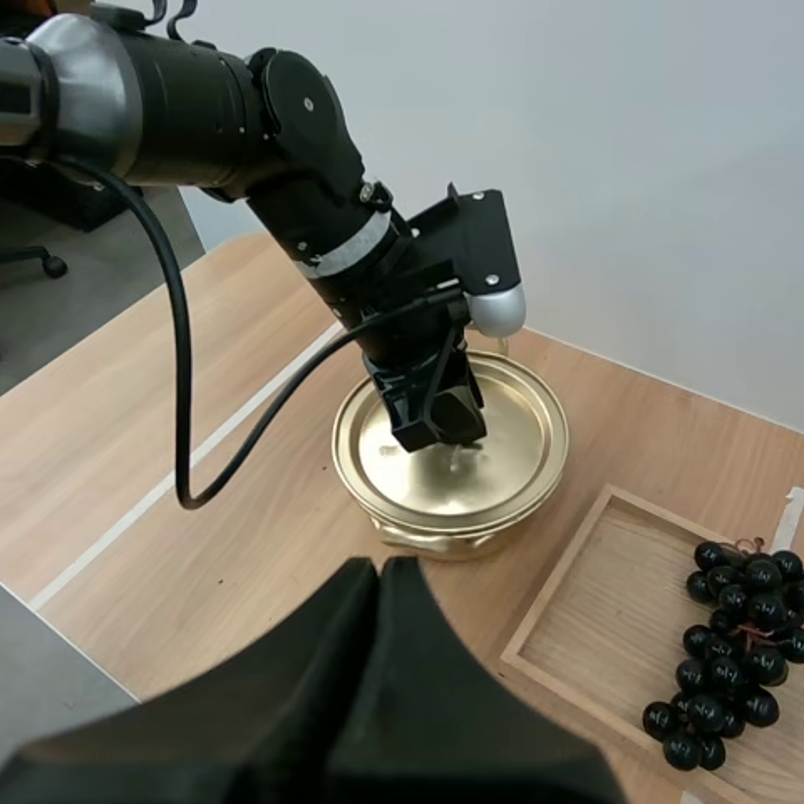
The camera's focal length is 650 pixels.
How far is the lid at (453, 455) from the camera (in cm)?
46.1
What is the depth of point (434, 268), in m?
0.344
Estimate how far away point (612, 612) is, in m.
0.442
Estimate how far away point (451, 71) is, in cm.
50.0
